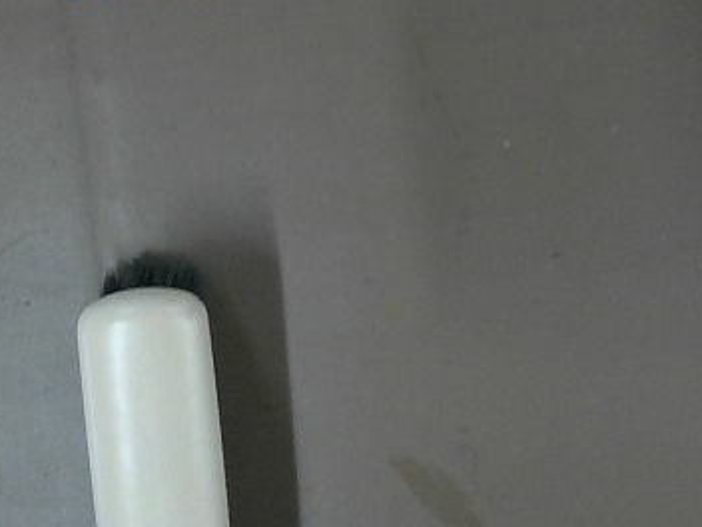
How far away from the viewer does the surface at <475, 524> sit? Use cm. I'd say 35.6 cm.
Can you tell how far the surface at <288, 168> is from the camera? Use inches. 13.3 in or so.
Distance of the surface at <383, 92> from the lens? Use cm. Approximately 33.6 cm.
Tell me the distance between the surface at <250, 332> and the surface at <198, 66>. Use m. ~0.099 m
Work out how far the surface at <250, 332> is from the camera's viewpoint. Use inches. Estimated at 13.5 in.
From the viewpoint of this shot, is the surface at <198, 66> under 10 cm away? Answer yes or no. No.
